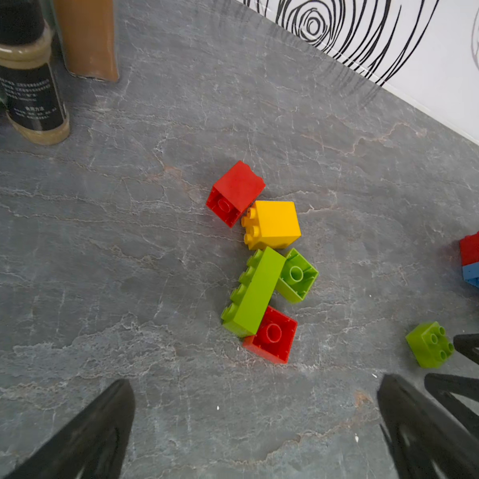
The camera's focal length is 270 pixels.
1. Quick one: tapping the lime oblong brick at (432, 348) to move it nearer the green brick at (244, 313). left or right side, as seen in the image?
right
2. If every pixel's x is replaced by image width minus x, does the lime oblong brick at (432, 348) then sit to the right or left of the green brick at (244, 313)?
left
